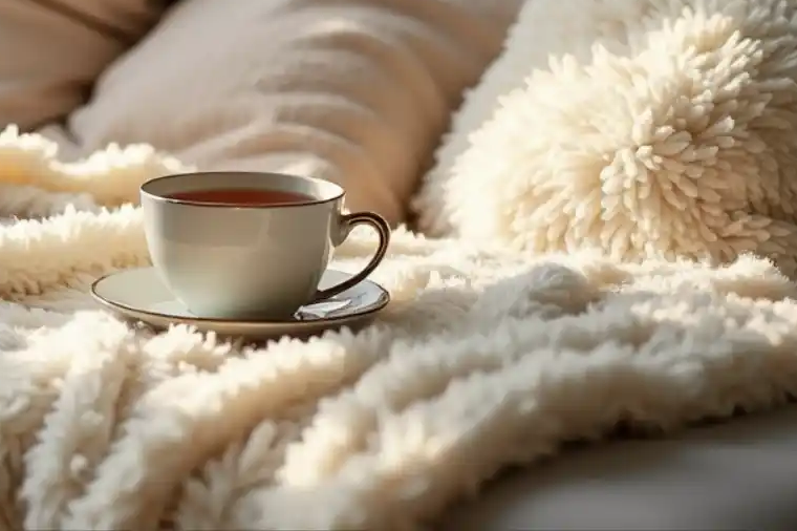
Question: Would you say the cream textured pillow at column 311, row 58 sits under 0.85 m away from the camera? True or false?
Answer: false

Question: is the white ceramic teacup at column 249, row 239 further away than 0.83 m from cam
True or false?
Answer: true

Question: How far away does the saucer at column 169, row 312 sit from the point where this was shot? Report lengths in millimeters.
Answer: about 1309 mm

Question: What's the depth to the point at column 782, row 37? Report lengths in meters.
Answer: about 1.474 m

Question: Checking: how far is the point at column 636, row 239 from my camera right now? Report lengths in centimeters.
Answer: about 146.8 cm

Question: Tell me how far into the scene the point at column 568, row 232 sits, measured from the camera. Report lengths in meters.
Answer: about 1.495 m

